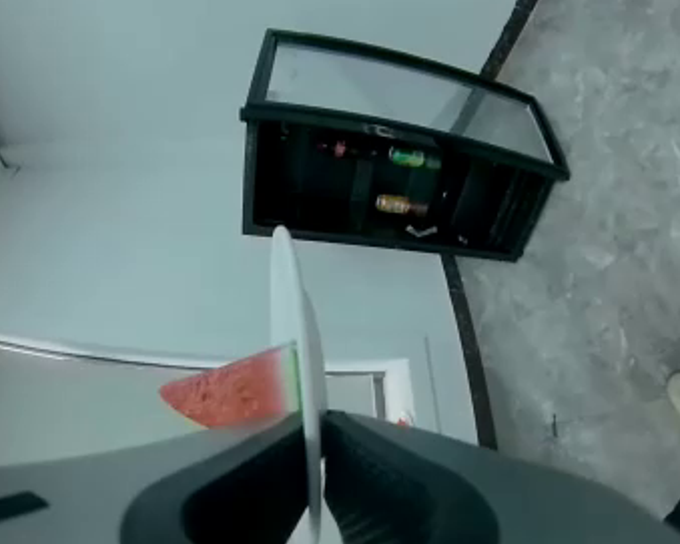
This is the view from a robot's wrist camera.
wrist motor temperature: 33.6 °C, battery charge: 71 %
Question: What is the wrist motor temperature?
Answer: 33.6 °C

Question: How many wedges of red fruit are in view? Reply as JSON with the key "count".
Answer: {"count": 1}

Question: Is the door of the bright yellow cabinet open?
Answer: The cabinet is black, and its door is open.

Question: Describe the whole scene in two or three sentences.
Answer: The view is turned on its side, with a dark gripper at the bottom holding a thin white plate edge-on next to a red wedge of fruit with a pale green rind. Beyond it, a small black fridge-like cabinet stands open against a pale wall, with a few drinks inside. A mottled grey floor runs down the right side.

Question: The watermelon at x=231, y=392 vs point x=564, y=153: is the first one farther from the camera? Write 1 for yes and 0 for no.
Answer: 0

